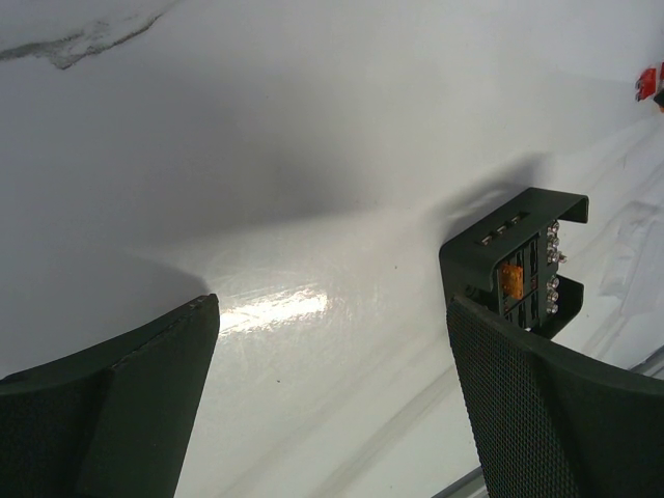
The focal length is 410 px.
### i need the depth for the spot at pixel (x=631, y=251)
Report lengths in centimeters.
approx. 37.3 cm

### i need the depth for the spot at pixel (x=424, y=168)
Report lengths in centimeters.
approx. 19.5 cm

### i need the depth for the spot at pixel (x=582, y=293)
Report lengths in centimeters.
approx. 25.8 cm

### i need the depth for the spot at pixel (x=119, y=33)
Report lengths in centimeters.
approx. 11.3 cm

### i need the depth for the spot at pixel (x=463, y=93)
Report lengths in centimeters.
approx. 19.5 cm

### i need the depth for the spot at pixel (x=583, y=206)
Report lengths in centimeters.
approx. 22.8 cm

